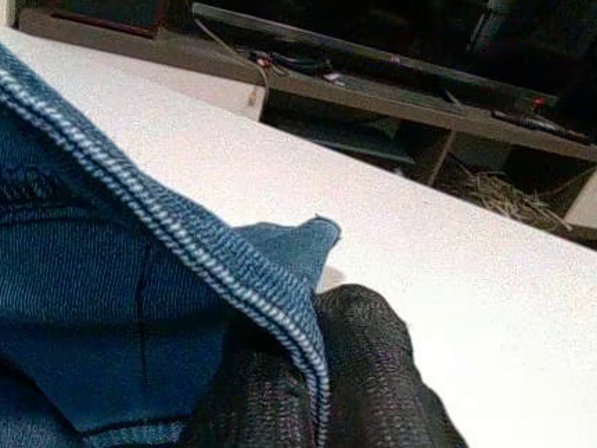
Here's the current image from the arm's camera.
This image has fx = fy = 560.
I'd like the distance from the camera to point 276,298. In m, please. 0.071 m, roughly.
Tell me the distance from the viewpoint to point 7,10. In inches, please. Roughly 43.2 in from the viewpoint.
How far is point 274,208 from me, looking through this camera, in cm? Roughly 48.1 cm.
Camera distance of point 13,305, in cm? Depth: 13.0 cm.
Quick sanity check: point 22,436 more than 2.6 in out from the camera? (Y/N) Y
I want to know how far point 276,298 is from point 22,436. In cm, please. The distance is about 12.2 cm.
